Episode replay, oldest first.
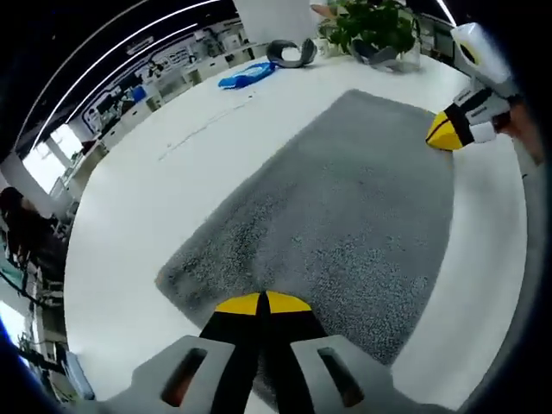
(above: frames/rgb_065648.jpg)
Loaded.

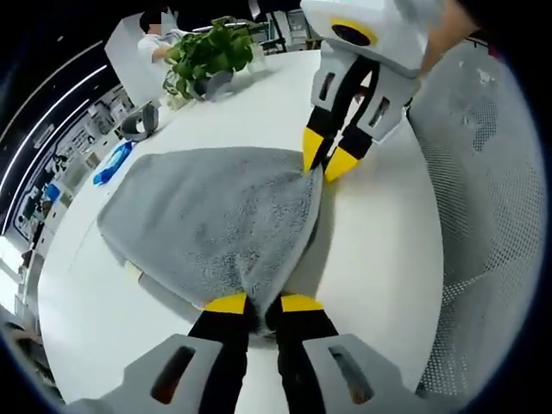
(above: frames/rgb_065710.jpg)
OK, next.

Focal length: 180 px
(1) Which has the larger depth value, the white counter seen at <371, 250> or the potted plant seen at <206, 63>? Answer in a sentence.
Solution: Between the white counter seen at <371, 250> and the potted plant seen at <206, 63>, the more distant from the lens is the potted plant.
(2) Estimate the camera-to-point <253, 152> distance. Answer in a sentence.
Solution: Point <253, 152> has a depth from the camera of 0.204 meters.
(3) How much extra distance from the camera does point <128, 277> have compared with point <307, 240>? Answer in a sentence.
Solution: Subtracting the depth of point <307, 240> from that of point <128, 277> gives 0.026 meters.
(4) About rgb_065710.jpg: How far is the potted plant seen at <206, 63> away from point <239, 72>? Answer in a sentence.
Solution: The direct distance between the potted plant seen at <206, 63> and point <239, 72> works out to 0.461 meters.
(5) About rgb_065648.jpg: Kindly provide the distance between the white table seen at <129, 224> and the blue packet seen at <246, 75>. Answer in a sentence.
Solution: The straight-line distance between the white table seen at <129, 224> and the blue packet seen at <246, 75> is 0.458 meters.
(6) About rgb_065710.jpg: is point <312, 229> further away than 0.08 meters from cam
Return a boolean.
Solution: true
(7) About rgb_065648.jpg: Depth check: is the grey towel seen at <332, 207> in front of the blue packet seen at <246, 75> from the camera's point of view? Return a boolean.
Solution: true
